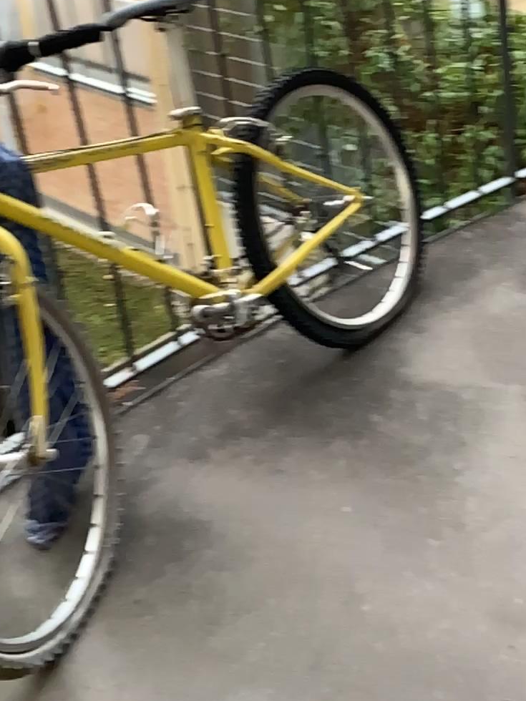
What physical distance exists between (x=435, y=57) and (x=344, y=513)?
134cm

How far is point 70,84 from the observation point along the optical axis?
6.98ft

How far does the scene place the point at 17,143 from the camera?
6.54ft

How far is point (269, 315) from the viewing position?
105 inches

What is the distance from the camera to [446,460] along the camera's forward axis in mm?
2202

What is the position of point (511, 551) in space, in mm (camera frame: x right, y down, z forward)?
(422, 340, 1971)

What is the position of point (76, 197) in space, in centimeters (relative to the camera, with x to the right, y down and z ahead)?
(-34, -28, 212)

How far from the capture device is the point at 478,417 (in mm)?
2304

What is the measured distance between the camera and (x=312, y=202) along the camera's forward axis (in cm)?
265

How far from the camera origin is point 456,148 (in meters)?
3.01

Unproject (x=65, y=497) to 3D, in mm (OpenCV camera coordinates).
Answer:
(-365, 269, 2209)

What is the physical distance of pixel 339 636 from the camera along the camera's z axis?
1863 mm

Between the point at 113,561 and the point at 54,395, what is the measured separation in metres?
0.31

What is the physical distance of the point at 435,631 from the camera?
1.84 meters
